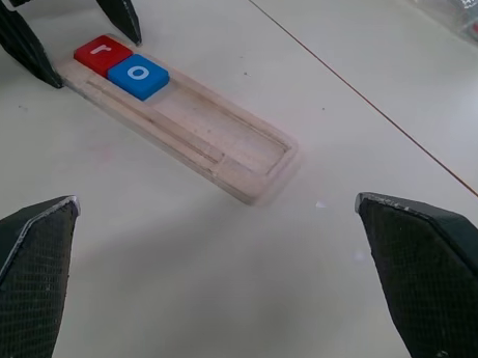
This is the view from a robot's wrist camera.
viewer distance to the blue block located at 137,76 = 0.273 meters
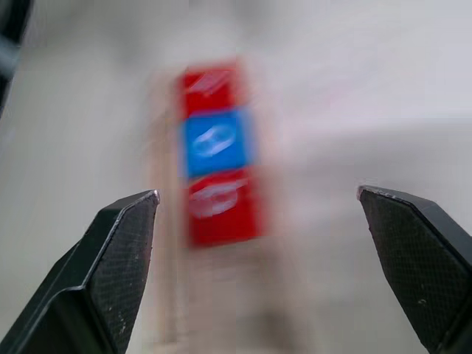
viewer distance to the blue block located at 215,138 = 0.145 meters
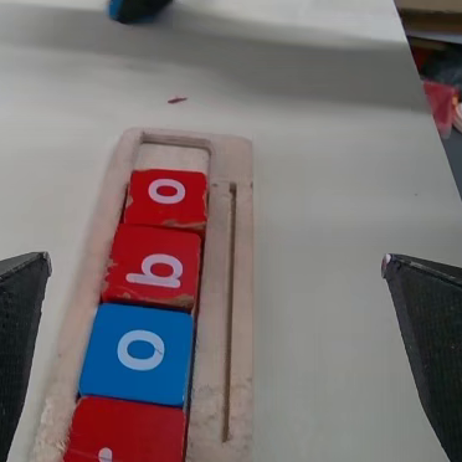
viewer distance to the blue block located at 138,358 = 0.149 meters
